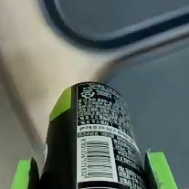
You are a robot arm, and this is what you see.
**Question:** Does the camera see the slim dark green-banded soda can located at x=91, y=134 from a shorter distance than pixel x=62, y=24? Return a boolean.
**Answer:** true

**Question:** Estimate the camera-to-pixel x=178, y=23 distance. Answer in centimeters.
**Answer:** 31.7 cm

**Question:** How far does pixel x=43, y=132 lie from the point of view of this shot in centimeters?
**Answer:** 34.3 cm

